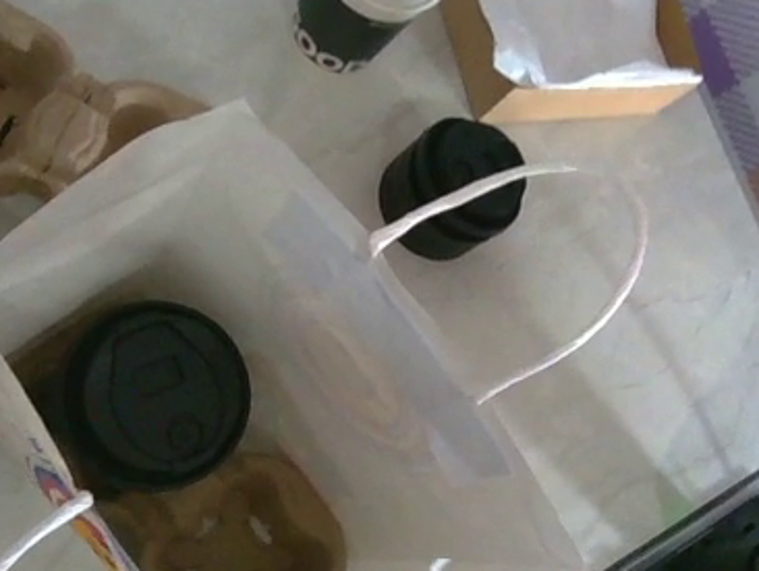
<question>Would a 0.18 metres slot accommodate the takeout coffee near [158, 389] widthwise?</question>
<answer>yes</answer>
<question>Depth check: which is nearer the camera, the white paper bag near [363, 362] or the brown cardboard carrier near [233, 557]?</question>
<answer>the white paper bag</answer>
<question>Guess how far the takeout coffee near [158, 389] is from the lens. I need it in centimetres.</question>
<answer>36.7 centimetres</answer>
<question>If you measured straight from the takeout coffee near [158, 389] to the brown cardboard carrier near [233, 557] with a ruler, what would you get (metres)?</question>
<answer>0.172 metres</answer>
